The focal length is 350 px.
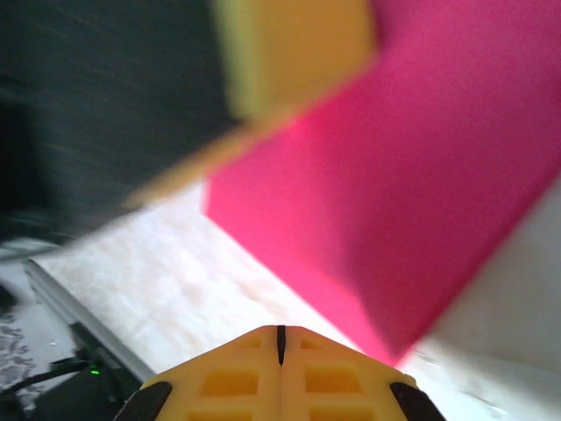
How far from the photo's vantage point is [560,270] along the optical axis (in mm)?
69

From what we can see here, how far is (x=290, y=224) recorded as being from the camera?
115 mm

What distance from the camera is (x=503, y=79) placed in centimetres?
6.5

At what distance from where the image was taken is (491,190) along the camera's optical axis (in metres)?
0.072

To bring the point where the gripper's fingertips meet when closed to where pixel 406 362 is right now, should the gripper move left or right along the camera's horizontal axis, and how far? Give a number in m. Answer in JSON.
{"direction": "right", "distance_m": 0.037}

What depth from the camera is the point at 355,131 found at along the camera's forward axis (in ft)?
0.292

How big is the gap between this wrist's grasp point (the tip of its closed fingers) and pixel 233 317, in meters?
0.071

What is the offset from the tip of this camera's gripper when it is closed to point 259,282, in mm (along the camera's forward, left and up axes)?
(44, 9, 8)

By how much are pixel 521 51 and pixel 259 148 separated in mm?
73

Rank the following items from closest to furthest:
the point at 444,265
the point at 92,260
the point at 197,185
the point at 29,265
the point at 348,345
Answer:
the point at 444,265 < the point at 348,345 < the point at 197,185 < the point at 92,260 < the point at 29,265

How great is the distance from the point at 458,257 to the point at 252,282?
82 mm

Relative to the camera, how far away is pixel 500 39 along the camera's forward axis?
2.49 inches

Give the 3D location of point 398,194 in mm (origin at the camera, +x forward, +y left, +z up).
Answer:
(86, -30, 5)

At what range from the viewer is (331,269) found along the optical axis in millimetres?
109

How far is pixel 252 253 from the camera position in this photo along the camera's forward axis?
0.440 ft

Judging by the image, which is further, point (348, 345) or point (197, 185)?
point (197, 185)

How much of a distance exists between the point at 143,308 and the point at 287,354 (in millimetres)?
192

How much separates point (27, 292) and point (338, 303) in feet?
2.027

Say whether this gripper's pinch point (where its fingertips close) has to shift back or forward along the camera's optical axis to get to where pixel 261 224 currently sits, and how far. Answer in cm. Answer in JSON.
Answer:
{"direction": "forward", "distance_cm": 3.2}

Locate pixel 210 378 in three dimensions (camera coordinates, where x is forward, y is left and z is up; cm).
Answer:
(6.9, 1.4, -3.3)

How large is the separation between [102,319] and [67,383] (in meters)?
0.069

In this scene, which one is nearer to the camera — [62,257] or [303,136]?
[303,136]

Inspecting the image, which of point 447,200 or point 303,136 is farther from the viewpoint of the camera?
point 303,136

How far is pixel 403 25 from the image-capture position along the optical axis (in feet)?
0.241

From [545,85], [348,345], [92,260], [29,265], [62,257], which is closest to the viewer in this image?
[545,85]

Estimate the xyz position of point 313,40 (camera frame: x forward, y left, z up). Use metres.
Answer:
(0.061, -0.006, 0.031)

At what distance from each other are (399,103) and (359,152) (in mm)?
16
